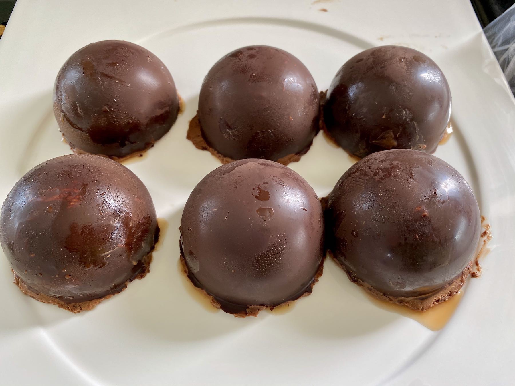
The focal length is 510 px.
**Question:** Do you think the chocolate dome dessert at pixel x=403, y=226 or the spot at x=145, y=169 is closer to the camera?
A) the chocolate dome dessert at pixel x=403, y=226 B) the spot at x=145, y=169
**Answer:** A

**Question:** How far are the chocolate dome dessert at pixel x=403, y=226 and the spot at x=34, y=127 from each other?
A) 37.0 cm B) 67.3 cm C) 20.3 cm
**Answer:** C

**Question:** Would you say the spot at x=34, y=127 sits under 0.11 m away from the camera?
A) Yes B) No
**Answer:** B

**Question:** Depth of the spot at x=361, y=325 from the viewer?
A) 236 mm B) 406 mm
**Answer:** A

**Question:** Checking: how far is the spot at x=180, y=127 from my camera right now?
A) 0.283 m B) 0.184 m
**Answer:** A

